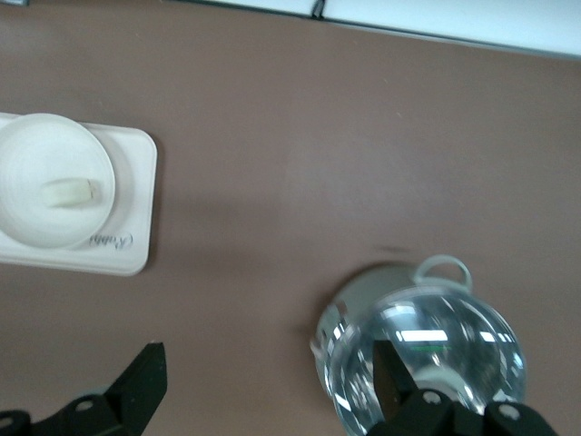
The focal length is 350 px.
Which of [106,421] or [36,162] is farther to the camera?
[36,162]

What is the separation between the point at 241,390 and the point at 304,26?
583 mm

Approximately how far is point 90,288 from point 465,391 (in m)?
0.550

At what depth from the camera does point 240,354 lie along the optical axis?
0.568m

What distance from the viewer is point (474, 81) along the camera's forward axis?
54.2 centimetres

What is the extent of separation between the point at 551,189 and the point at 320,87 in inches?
15.93

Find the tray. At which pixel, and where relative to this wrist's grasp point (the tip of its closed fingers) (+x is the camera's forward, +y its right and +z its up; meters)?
(128,209), offset (0.377, -0.243, 0.075)

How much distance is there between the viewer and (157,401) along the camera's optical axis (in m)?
0.140

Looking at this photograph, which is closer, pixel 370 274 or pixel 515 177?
pixel 370 274

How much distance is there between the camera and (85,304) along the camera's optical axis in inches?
21.88

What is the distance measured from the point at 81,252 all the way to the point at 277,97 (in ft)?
1.275

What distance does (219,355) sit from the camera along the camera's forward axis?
0.567 metres

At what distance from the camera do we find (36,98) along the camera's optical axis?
0.529 metres

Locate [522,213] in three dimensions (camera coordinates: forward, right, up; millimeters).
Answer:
(560, 370, 10)

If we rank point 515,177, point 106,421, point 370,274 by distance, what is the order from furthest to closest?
point 515,177, point 370,274, point 106,421

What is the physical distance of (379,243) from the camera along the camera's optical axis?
1.834 feet

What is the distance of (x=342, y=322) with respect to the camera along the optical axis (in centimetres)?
45.4

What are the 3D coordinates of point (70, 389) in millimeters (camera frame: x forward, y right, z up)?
(565, -361, -276)
